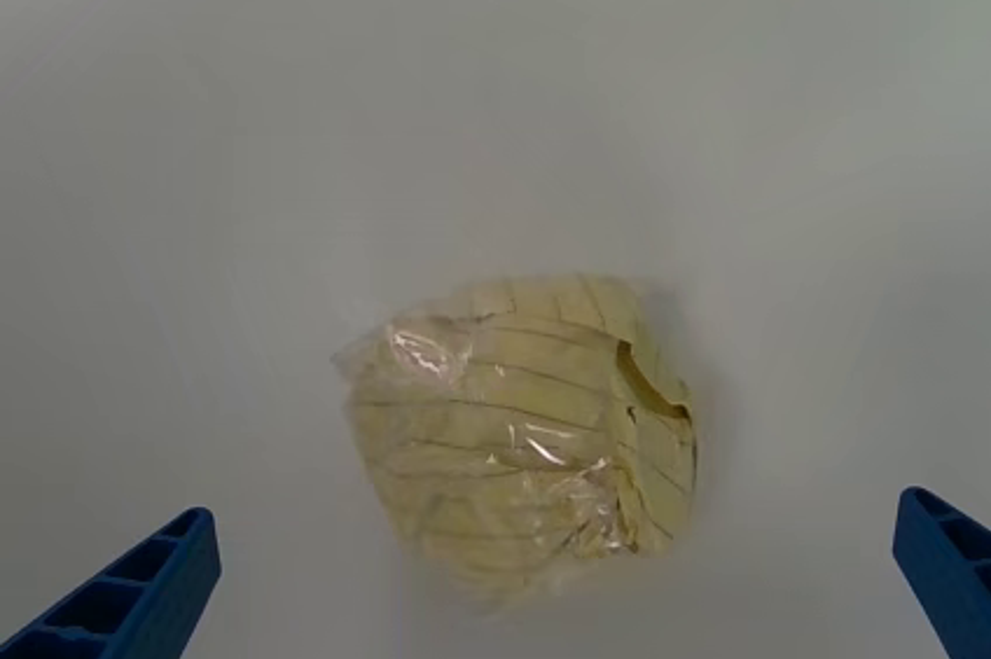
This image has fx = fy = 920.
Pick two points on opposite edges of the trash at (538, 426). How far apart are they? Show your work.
True size ≈ 6.3 cm
Endpoints: (371, 483), (681, 378)
Size in the image = √((681 − 371)² + (483 − 378)²) = 327 px
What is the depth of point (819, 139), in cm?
22.2
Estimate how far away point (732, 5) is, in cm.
22.6
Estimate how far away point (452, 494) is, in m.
0.16
